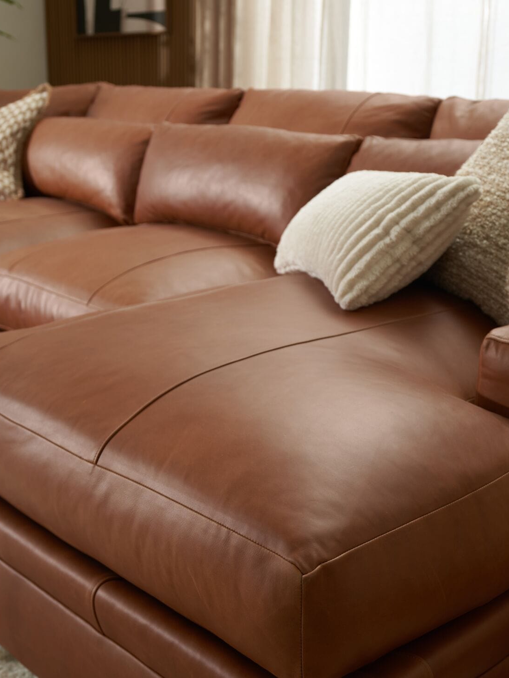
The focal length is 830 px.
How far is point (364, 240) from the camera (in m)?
1.370
